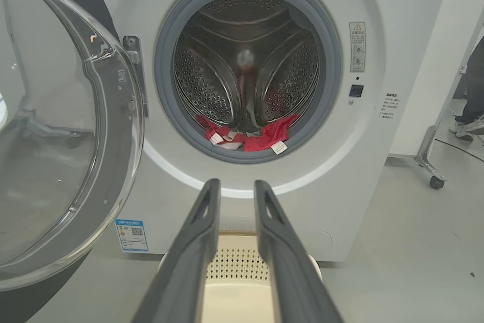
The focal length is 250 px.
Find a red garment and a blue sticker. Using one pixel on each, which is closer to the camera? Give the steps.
Red garment: at (276, 130), depth: about 54.7 cm
Blue sticker: at (130, 229), depth: about 60.4 cm
Comparison: 54.7 < 60.4
Closer to the camera: red garment
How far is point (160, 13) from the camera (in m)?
0.41
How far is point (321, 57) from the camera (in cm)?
44.2
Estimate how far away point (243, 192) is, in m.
0.57
